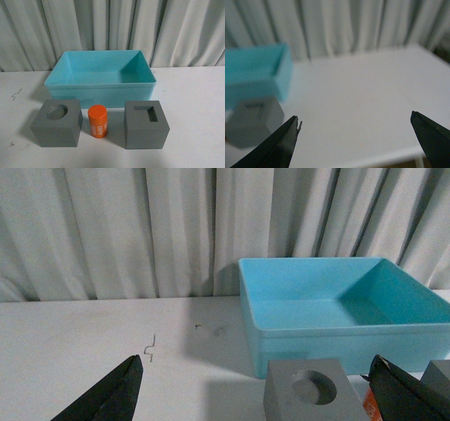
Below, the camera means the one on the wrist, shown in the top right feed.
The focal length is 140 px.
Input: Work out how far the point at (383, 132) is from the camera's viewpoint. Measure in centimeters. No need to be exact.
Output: Roughly 39 cm
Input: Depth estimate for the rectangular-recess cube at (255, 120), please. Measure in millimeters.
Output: Roughly 317 mm
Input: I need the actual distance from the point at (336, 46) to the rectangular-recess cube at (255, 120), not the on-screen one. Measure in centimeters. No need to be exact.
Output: Roughly 43 cm
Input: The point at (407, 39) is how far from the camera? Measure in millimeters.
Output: Roughly 649 mm
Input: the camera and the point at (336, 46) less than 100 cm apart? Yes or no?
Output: Yes
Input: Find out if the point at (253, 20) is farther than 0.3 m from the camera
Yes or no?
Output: Yes
